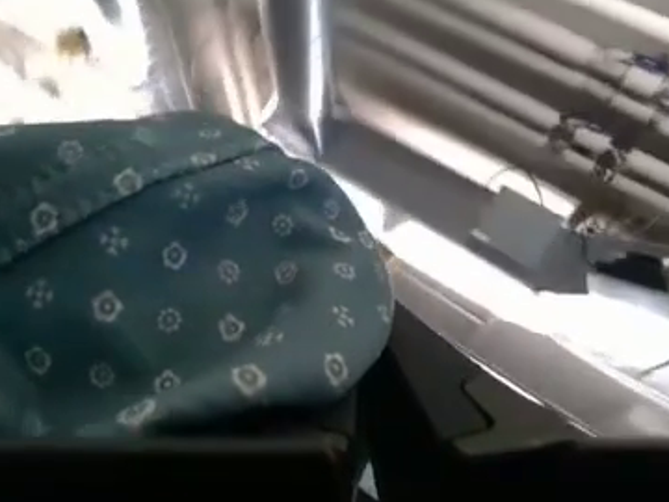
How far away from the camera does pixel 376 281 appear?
90mm

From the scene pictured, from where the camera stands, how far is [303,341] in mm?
80

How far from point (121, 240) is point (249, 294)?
0.76 inches

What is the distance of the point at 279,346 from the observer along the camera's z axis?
78 millimetres

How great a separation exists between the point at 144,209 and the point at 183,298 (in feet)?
0.045

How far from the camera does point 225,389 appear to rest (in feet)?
0.229

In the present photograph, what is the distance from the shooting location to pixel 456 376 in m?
0.073

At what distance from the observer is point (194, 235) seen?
0.281ft

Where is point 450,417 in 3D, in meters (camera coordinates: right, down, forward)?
(0.012, 0.017, 0.064)

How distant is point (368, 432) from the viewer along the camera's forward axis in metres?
0.090

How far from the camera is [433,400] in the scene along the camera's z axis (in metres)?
0.068

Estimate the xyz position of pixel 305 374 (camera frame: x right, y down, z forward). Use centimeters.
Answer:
(-0.4, 1.4, 7.2)

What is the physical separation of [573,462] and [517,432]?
0.91 inches

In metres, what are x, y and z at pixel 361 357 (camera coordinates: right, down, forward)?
(0.003, 0.013, 0.078)

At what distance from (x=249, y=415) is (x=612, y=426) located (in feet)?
11.886

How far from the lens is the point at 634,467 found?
0.121 feet

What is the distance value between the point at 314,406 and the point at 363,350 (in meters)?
0.015
